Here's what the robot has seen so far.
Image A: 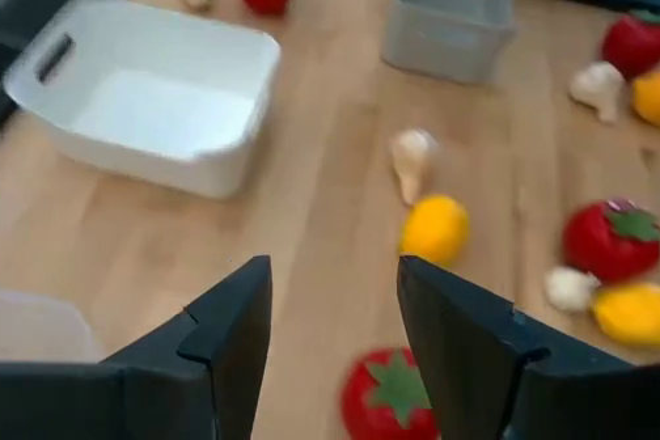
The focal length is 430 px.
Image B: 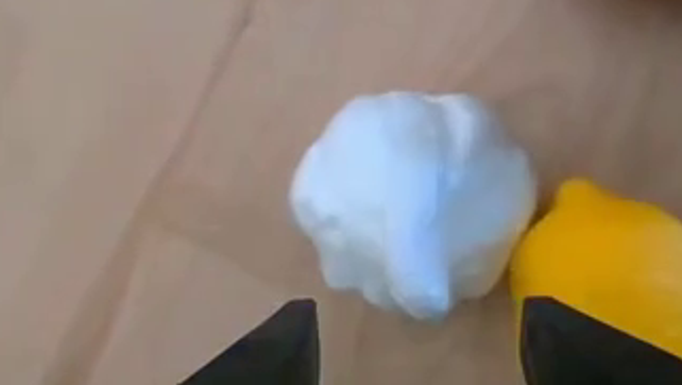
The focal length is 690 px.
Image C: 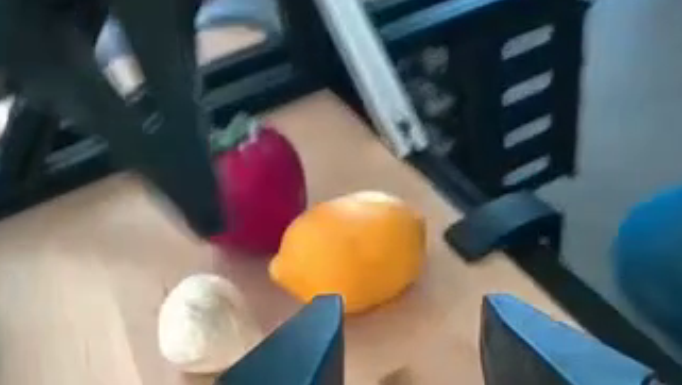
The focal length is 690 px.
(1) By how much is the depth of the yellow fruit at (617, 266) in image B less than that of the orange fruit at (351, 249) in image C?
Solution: 0.160 meters
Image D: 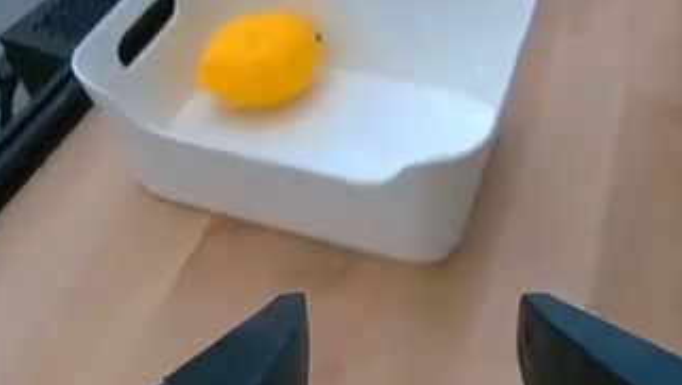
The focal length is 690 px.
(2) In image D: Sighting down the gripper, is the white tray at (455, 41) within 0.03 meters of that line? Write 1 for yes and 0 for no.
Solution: 0
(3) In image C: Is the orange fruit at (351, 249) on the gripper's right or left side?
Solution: Left
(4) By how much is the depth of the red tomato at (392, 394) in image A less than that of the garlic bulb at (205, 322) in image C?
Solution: 0.047 meters
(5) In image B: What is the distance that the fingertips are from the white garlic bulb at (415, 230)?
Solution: 0.041 meters
